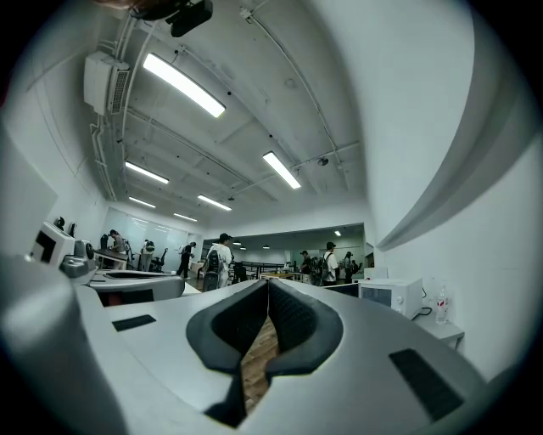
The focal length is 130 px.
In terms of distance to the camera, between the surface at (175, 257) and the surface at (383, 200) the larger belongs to the surface at (175, 257).
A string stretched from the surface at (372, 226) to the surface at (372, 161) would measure 1.85 m.
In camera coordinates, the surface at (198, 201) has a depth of 5.67 m.
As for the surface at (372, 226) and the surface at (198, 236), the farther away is the surface at (198, 236).
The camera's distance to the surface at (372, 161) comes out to 1.40 m.
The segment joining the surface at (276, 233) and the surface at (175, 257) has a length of 5.05 m.
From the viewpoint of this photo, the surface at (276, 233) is 4.23 m away.
